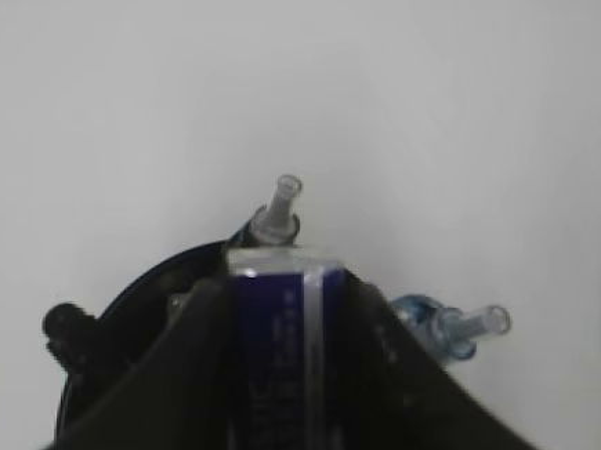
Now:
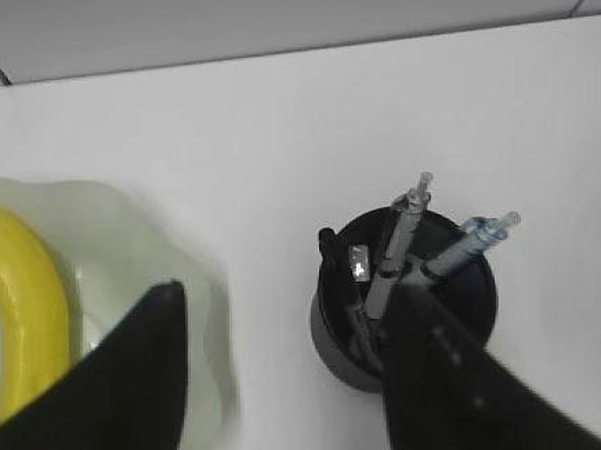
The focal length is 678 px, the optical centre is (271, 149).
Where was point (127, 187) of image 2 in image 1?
out of view
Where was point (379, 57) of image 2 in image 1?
out of view
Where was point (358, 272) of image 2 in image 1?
hidden
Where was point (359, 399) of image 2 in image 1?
out of view
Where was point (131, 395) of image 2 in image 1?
on the gripper
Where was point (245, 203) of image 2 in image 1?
[12, 203]
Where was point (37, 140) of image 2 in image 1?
out of view
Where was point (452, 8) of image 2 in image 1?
out of view
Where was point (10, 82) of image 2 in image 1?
out of view
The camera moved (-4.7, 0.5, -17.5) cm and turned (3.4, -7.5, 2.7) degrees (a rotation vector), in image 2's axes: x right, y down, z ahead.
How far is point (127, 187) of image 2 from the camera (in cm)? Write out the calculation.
In image 1: out of view, so can't triangulate
Estimated depth: about 45.5 cm
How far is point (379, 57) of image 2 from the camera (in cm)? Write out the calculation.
In image 1: out of view, so can't triangulate
Estimated depth: about 49.1 cm
